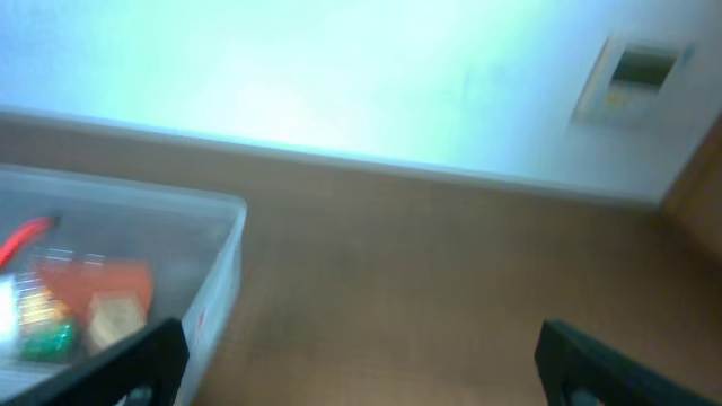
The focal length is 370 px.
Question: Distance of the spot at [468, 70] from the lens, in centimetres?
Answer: 58.4 centimetres

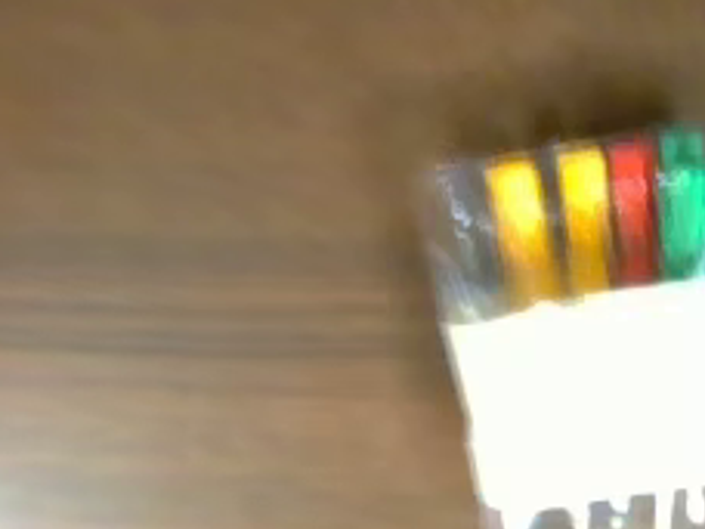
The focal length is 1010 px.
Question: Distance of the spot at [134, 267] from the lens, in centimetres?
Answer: 27.9 centimetres

